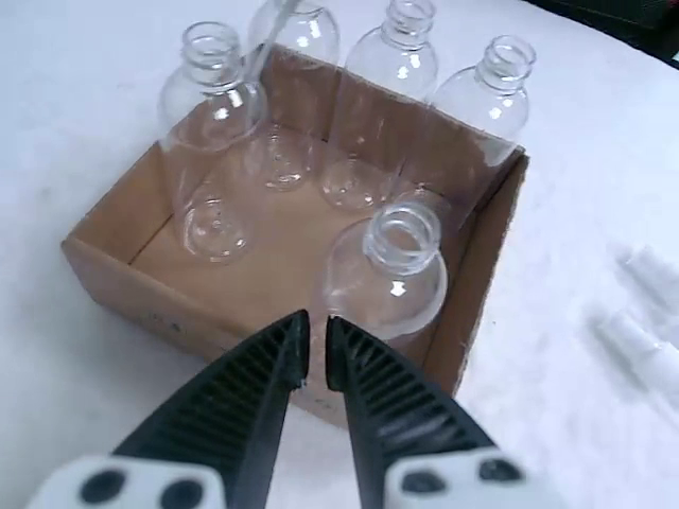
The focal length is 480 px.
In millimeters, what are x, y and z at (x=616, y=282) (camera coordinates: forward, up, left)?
(283, -16, -157)

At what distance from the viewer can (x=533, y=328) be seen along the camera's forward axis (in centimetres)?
25.9

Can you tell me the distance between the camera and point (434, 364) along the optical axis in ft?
0.72

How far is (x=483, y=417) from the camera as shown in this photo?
0.756 ft

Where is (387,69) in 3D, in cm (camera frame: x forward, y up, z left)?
(20.8, 8.1, -1.7)

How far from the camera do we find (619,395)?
0.807 feet

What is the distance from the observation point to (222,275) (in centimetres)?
24.7

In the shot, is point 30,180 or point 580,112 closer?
point 30,180

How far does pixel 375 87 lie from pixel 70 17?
0.24 m

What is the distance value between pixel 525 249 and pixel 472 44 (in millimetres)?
186

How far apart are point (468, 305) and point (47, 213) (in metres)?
0.22

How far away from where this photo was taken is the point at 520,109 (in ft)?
0.66

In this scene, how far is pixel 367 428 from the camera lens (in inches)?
3.54

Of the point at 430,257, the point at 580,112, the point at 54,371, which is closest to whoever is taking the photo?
the point at 430,257

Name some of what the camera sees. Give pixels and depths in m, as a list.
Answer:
- open bottle [399, 265]: 0.138 m

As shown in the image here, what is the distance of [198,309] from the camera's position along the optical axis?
0.590 ft

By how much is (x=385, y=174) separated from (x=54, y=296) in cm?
18.3

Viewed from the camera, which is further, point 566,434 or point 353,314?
point 566,434
